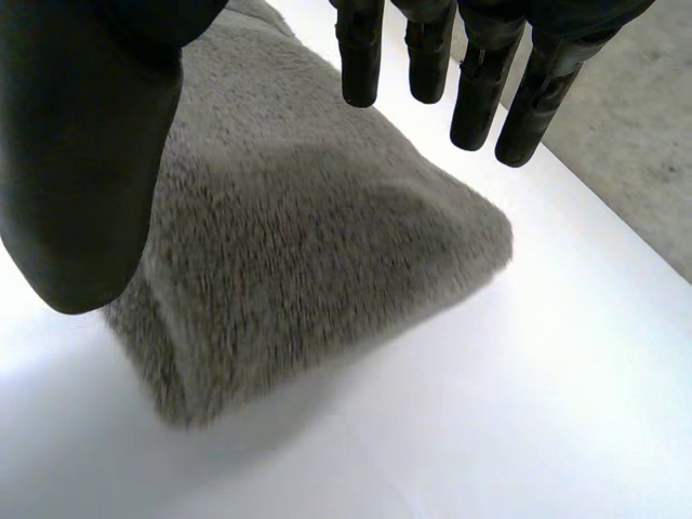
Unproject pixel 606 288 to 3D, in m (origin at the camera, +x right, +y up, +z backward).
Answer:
(0.268, -0.033, -0.429)

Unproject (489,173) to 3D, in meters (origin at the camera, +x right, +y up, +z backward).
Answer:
(0.163, 0.092, -0.472)

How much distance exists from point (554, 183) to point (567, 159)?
3.53 inches

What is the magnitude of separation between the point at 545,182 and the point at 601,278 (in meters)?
0.138

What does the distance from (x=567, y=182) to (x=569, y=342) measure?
26.3cm

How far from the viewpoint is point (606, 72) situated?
53.3cm

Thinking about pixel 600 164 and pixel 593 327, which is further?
pixel 600 164

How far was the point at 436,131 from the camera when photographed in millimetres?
493

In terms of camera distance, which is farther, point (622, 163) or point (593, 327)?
point (622, 163)

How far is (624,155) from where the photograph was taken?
1.774 feet

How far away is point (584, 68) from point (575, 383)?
0.421m

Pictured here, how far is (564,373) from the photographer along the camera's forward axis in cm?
34.2

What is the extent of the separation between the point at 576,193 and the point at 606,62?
0.552 feet

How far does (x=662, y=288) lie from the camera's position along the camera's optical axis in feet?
1.578

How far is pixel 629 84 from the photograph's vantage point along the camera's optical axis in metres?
0.520

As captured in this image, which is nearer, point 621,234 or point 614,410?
point 614,410

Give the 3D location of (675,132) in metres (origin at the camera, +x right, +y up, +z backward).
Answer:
(0.397, 0.148, -0.503)

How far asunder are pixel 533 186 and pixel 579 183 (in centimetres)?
11.0

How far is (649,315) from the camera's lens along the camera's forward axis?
0.431 metres

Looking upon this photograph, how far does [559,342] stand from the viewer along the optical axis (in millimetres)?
359

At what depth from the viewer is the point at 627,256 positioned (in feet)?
1.609
